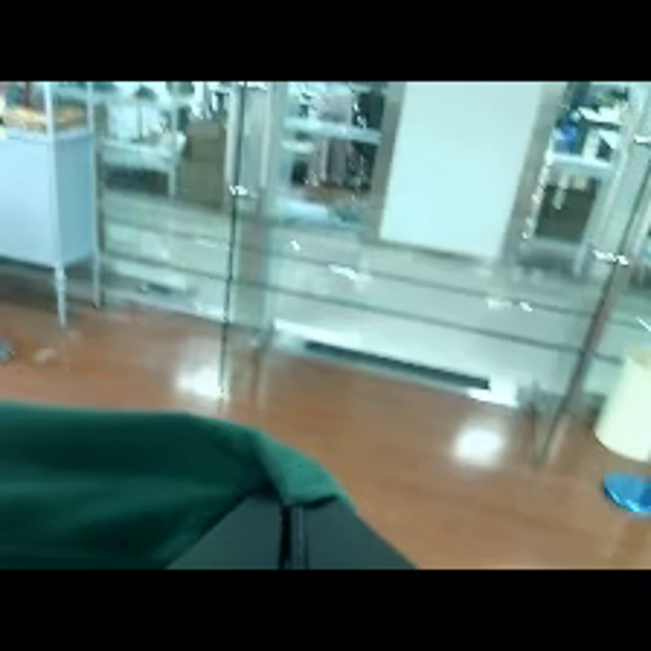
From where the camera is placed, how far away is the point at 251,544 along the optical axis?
0.142 metres
